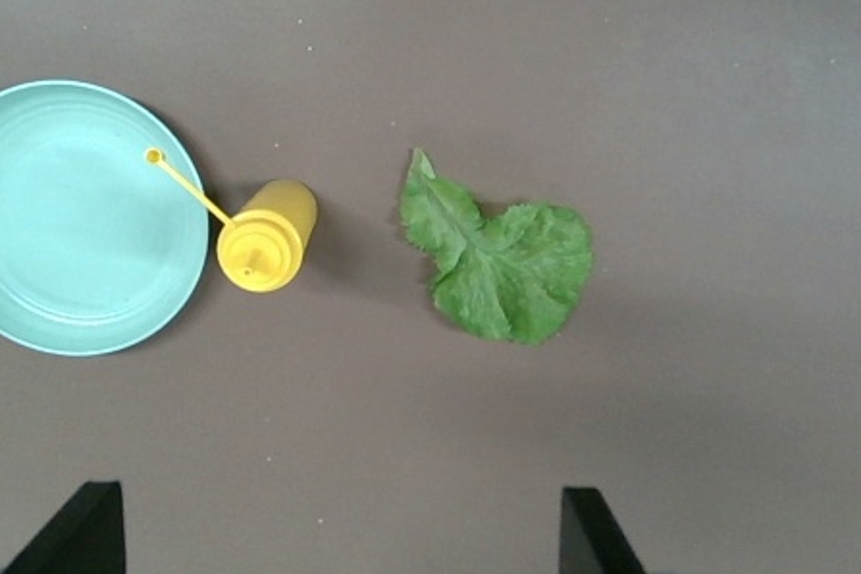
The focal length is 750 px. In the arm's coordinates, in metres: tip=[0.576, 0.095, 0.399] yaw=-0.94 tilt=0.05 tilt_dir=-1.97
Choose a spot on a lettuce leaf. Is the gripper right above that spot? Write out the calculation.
Lettuce leaf: at (515, 268)
Spot straight below the gripper: (365, 229)
Error right in the image ≈ 0.111 m
Error up in the image ≈ -0.030 m
Image right, in the arm's axes = (cos(yaw), sin(yaw)) = (cos(-0.94), sin(-0.94)) = (0.590, -0.808)
Image up, in the arm's axes = (-sin(yaw), cos(yaw)) = (0.808, 0.590)
Move = error right * image right + error up * image up = 0.111 * (0.590, -0.808) + (-0.030) * (0.808, 0.590) = (0.041, -0.107) m
Goal = tip + move = (0.576, 0.095) + (0.041, -0.107) = (0.617, -0.012) m
Length of the move = sqrt(0.041^2 + (-0.107)^2) = 0.115 m
Lined up (within 0.02 m)? 0.115 >= 0.02, so no
